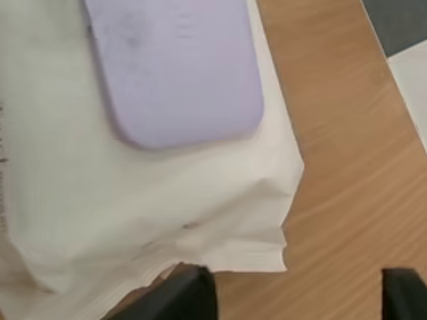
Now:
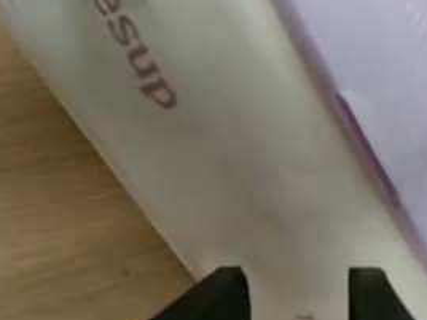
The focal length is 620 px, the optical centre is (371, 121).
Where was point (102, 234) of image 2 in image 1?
out of view
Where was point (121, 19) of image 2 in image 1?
moved
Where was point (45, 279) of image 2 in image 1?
out of view
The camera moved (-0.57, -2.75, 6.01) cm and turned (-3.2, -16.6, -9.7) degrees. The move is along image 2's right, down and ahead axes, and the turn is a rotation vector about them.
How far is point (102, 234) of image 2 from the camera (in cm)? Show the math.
In image 1: out of view, so can't triangulate
Estimated depth ≈ 19.9 cm
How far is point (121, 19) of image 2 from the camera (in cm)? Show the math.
In image 1: it moved, so can't triangulate
Estimated depth ≈ 11.8 cm
